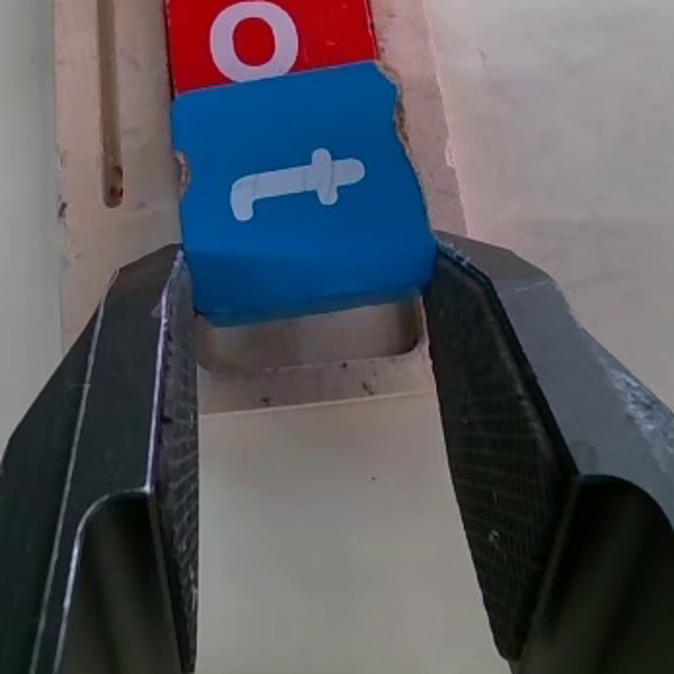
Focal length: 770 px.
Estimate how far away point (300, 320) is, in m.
0.102
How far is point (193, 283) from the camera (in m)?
0.096
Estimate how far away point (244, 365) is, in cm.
10.4
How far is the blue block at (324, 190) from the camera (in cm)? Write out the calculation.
True span ≈ 3.0 cm
Opposite edges: (182, 214), (415, 175)
Apparent span = √((415 − 182)² + (214 − 175)²) = 236 px
Depth = focal length × true span / apparent span = 770 × 3.0 / 236 = 9.8 cm
